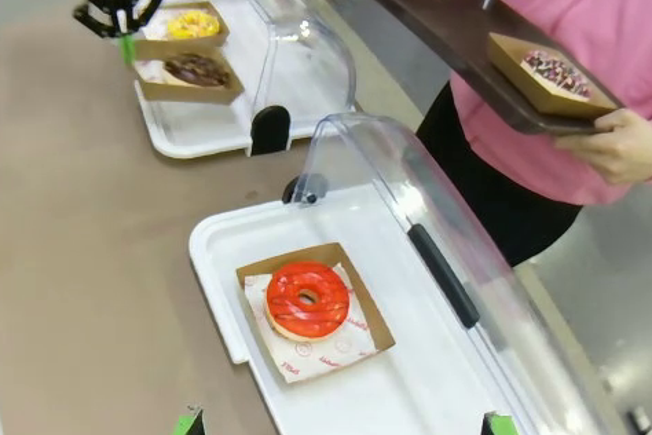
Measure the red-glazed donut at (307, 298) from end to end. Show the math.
Physical span ≈ 8.8 cm
Edge pixels: (266, 301), (348, 301)
Span in the image = 348 - 266 = 82 px
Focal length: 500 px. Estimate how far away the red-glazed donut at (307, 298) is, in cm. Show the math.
Depth = focal length × physical span / span in the image = 500 × 8.8 / 82 = 53.7 cm
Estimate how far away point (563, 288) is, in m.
1.950
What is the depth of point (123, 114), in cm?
65.3
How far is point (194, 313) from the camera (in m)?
0.525
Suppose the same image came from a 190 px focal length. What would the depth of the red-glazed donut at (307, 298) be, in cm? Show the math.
Depth = focal length × physical span / span in the image = 190 × 8.8 / 82 = 20.4 cm
